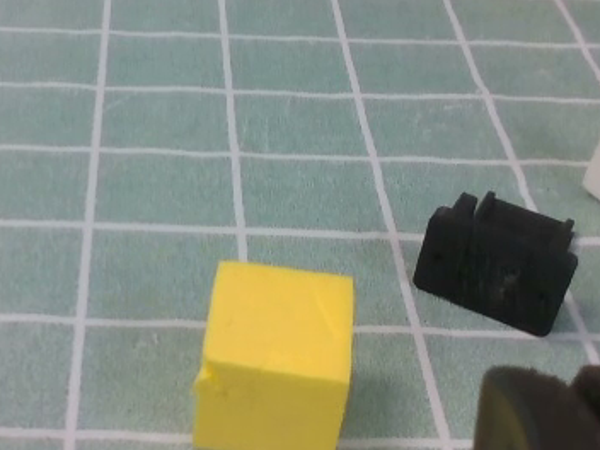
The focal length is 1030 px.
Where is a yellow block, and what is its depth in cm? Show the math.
Location: (275, 362)
Endpoints: (202, 350), (350, 376)
Size in pixels = √((350 − 202)² + (376 − 350)²) = 150 px
Real size ≈ 3.4 cm
Depth = focal length × real size / size in pixels = 1030 × 3.4 / 150 = 23.3 cm
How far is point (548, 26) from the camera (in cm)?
43.2
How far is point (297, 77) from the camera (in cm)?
39.6
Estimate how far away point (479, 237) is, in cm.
29.1
